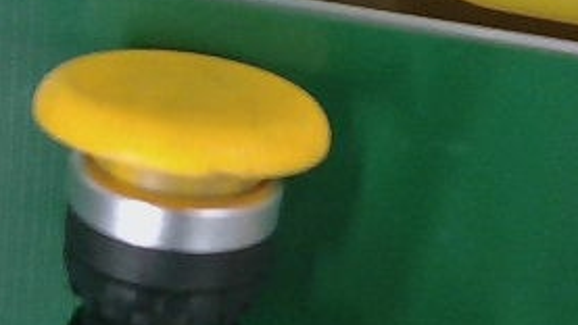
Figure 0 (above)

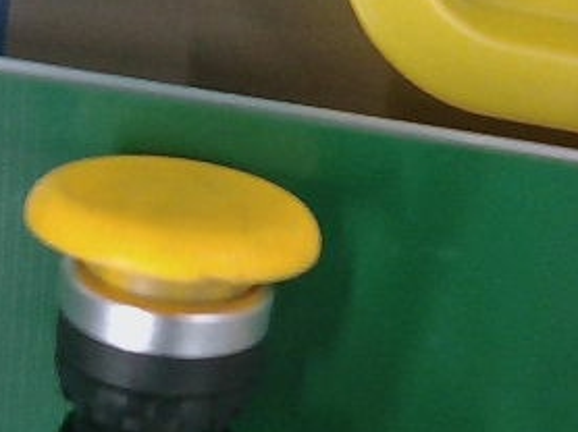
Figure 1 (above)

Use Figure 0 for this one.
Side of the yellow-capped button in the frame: left.
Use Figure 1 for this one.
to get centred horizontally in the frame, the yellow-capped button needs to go right.
